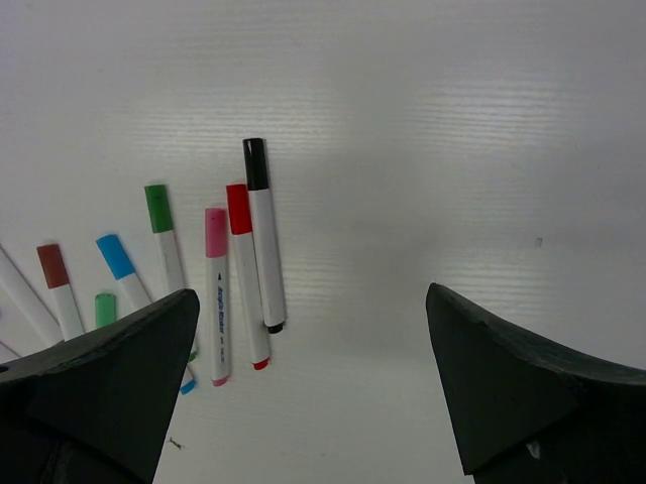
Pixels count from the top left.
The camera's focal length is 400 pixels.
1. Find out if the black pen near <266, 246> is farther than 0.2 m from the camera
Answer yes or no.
Yes.
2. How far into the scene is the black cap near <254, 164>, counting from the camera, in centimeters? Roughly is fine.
24 cm.
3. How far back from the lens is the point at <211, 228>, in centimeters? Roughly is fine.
25 cm.
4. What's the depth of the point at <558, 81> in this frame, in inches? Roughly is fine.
8 in.
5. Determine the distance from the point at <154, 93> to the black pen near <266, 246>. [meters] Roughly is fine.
0.12 m.
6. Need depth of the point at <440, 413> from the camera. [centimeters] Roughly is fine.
26 cm.
